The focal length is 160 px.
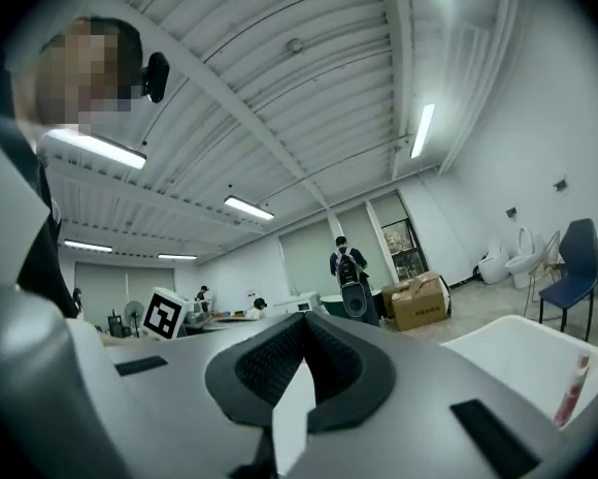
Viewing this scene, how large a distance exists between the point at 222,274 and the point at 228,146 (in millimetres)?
4435

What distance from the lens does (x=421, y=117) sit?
131.2cm

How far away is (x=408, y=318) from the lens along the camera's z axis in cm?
176.8

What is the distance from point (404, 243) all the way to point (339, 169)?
7.341ft

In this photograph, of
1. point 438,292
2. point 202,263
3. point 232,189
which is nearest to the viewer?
point 438,292

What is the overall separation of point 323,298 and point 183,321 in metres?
3.316

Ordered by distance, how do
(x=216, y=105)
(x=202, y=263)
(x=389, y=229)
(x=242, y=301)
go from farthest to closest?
1. (x=202, y=263)
2. (x=242, y=301)
3. (x=389, y=229)
4. (x=216, y=105)

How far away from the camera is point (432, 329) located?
57.25 inches

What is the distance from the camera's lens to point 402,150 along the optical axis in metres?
2.314

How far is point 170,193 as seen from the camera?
206.2 cm

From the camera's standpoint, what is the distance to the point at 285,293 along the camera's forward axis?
3.941m

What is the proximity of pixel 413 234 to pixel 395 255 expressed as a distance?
651 mm

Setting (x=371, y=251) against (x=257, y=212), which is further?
(x=371, y=251)

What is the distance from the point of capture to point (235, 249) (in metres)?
4.891

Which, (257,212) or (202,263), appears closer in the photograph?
(257,212)

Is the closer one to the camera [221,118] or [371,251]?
[221,118]

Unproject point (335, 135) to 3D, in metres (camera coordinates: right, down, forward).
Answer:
(0.499, -1.463, 1.923)

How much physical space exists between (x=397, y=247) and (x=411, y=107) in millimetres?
2787

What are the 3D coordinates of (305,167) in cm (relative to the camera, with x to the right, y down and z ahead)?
(10.4, -120.3, 247.9)

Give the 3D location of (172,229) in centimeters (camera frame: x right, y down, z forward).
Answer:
(-292.8, -22.5, 309.7)

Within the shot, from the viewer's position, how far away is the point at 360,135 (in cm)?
197.5

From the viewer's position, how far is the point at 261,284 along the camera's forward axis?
4.293m

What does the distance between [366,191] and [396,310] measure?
253.3 cm
